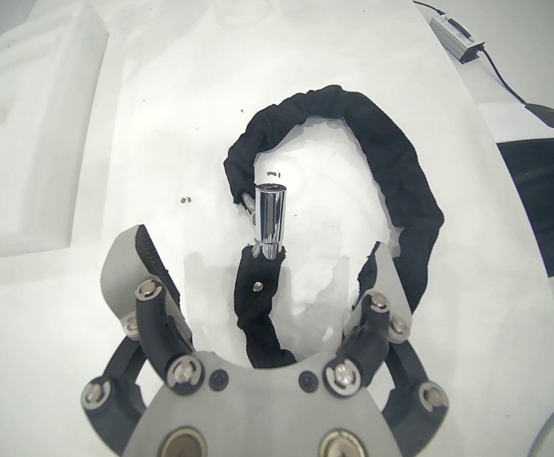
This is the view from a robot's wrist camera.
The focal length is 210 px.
1. What is the distance between the point at (198, 312) and the point at (479, 126), measured point to point?
Options: 15.6 centimetres | 30.1 centimetres
30.1 centimetres
2. What is the distance between the point at (295, 18) and the point at (143, 209), measured point to point?
Options: 28.0 centimetres | 53.2 centimetres
28.0 centimetres
3. What is the distance between the point at (237, 417) and the point at (413, 20), measured point to point?
Options: 38.9 centimetres | 10.3 centimetres | 20.0 centimetres
38.9 centimetres
4. whats closer to the camera the point at (237, 417) or the point at (479, 126)
Options: the point at (237, 417) | the point at (479, 126)
the point at (237, 417)
5. How far away from the viewer does the point at (477, 108) sit?
Options: 213.5 centimetres | 20.2 centimetres | 44.3 centimetres | 97.2 centimetres
20.2 centimetres
